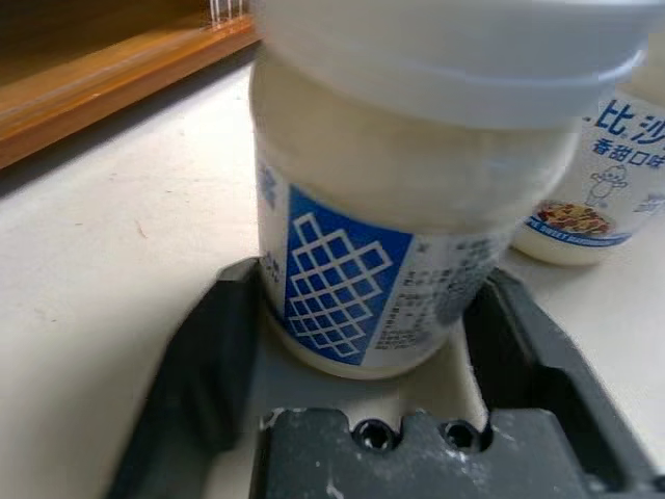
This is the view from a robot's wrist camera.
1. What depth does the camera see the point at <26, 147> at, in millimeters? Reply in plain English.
From the viewpoint of this photo, the point at <26, 147> is 143 mm away.
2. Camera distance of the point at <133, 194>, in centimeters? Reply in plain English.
The distance between the lens and the point at <133, 194> is 14.9 cm.
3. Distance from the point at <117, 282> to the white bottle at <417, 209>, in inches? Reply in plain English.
Going straight from the white bottle at <417, 209> to the point at <117, 282> covers 3.9 in.
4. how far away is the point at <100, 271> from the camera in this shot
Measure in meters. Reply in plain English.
Seen from the camera, the point at <100, 271> lies at a depth of 0.125 m.
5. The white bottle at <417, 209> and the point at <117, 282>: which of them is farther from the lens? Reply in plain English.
Given the white bottle at <417, 209> and the point at <117, 282>, the farther one from the lens is the point at <117, 282>.
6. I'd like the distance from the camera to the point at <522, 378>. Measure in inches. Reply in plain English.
Seen from the camera, the point at <522, 378> lies at a depth of 2.9 in.
